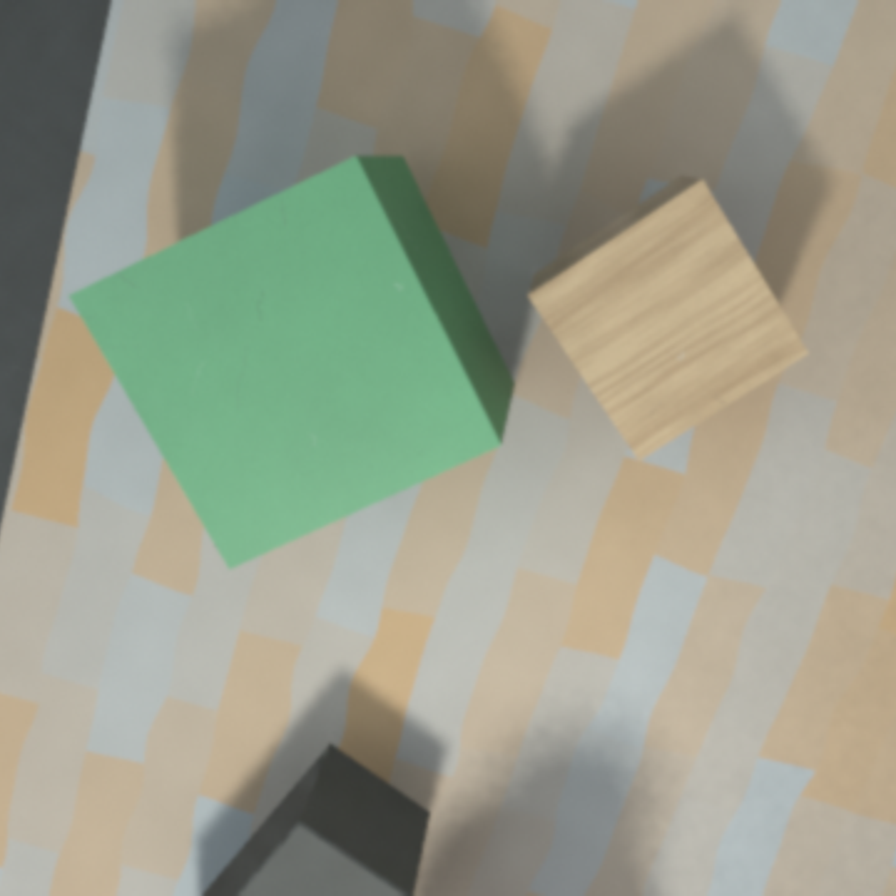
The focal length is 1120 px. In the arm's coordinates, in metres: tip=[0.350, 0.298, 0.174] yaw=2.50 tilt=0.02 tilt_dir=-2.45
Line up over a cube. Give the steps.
Cube: pixel (665, 314)
Going straight down, the gripper lands at: (518, 414)
Offset right in the picture ≈ 0.027 m
Offset up in the picture ≈ 0.027 m
Picture right, in the arm's axes = (cos(yaw), sin(yaw)) = (cos(2.50), sin(2.50)) = (-0.801, 0.598)
Picture up, in the arm's axes = (-sin(yaw), cos(yaw)) = (-0.598, -0.801)
Move = offset right × picture right + offset up × picture up = 0.027 × (-0.801, 0.598) + 0.027 × (-0.598, -0.801) = (-0.038, -0.005) m
Target = tip + move = (0.350, 0.298) + (-0.038, -0.005) = (0.312, 0.293) m
Length of the move = √((-0.038)² + (-0.005)²) = 0.038 m
Lined up before the move (within 0.02 m)? 0.038 ≥ 0.02, so no
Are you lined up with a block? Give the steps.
Block: pixel (304, 357)
Going straight down, the gripper lands at: (518, 414)
Offset right in the picture ≈ -0.033 m
Offset up in the picture ≈ 0.021 m
Picture right, in the arm's axes = (cos(yaw), sin(yaw)) = (cos(2.50), sin(2.50)) = (-0.801, 0.598)
Picture up, in the arm's axes = (-sin(yaw), cos(yaw)) = (-0.598, -0.801)
Move = offset right × picture right + offset up × picture up = -0.033 × (-0.801, 0.598) + 0.021 × (-0.598, -0.801) = (0.014, -0.037) m
Target = tip + move = (0.350, 0.298) + (0.014, -0.037) = (0.364, 0.261) m
Length of the move = √(0.014² + (-0.037)²) = 0.040 m
Lined up (within 0.02 m)? 0.040 ≥ 0.02, so no
